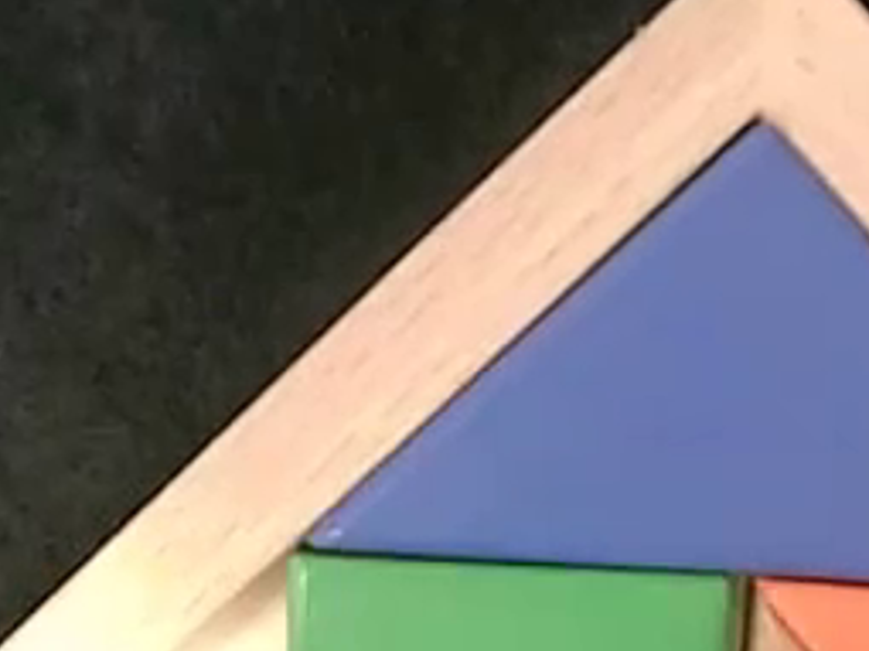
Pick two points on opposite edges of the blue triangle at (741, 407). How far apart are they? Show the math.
Physical span ≈ 3.3 cm
Opposite edges: (732, 570), (757, 128)
Apparent span = √((757 − 732)² + (570 − 128)²) = 443 px
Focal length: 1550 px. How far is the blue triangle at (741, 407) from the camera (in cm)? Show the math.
Depth = focal length × physical span / apparent span = 1550 × 3.3 / 443 = 11.5 cm
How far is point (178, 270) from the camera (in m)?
0.122
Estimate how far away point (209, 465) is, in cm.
12.2
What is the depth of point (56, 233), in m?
0.122
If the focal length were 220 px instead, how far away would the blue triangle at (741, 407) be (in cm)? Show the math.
Depth = focal length × physical span / apparent span = 220 × 3.3 / 443 = 1.6 cm
